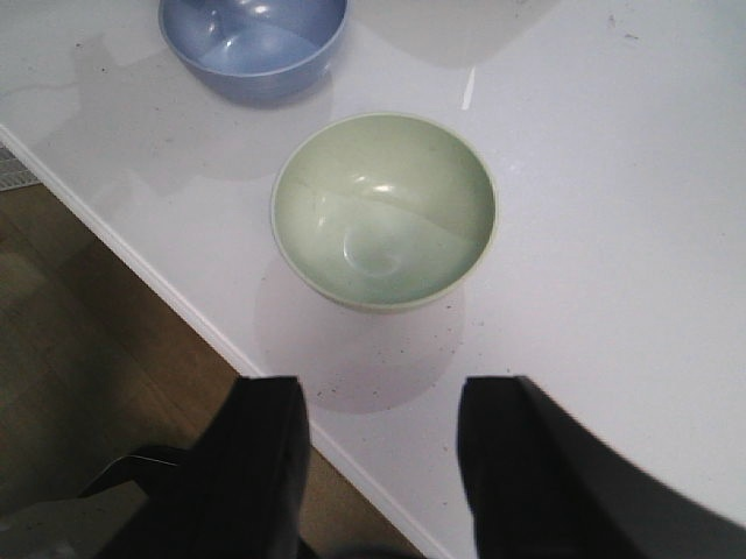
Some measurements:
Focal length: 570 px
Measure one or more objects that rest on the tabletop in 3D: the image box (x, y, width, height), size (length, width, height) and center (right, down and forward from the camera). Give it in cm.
1. light green bowl: [272, 113, 225, 198]; [12.6, 10.6, 6.8]; [0.5, -3.6, 36.2] cm

